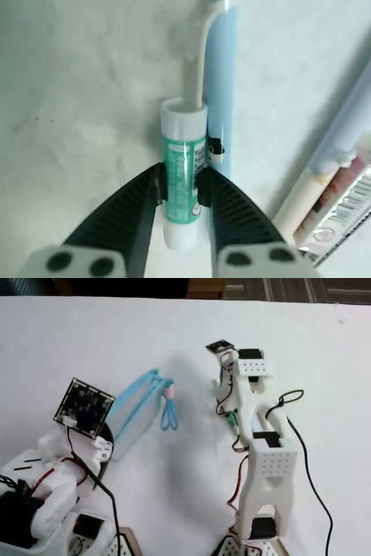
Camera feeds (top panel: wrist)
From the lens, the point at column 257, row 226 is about 9 cm away.
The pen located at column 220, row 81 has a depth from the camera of 12 cm.
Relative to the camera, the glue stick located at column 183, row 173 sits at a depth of 13 cm.
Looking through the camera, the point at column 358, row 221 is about 14 cm away.
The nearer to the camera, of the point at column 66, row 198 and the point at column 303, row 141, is the point at column 303, row 141.
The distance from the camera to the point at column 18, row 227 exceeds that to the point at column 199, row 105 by 6 cm.
